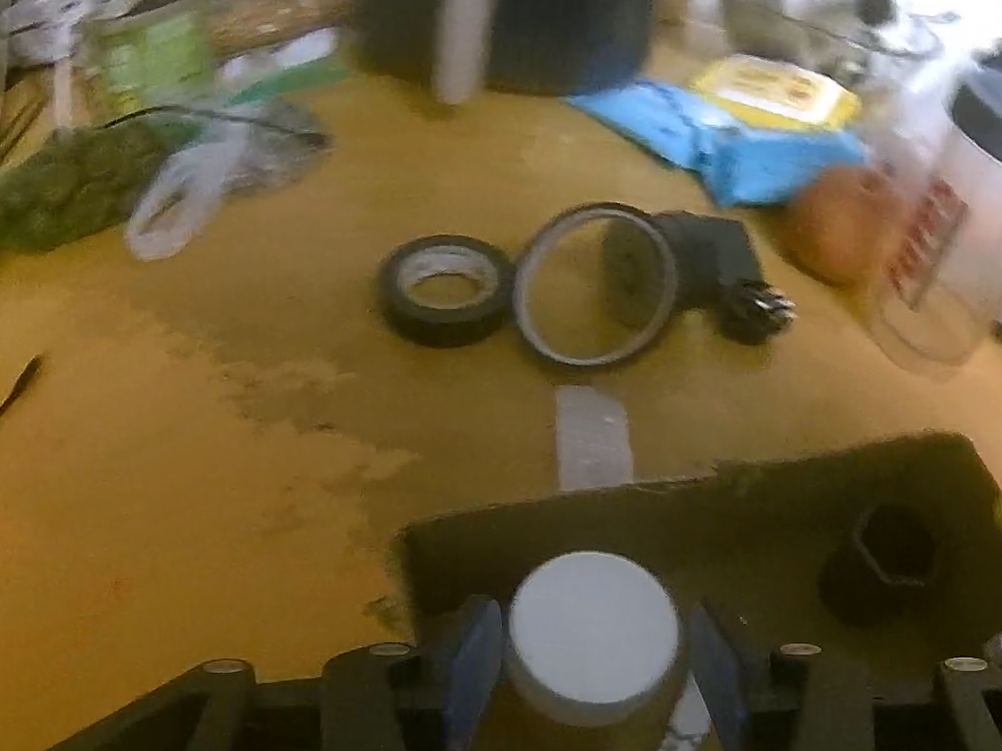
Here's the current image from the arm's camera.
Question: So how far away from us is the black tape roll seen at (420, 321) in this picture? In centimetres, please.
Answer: Depth: 36.9 centimetres.

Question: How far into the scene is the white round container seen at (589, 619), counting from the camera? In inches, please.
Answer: It's about 9.1 inches away.

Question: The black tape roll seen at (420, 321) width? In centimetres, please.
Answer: Something like 6.9 centimetres.

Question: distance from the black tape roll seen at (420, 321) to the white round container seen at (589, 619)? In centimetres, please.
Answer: Best guess: 19.9 centimetres.

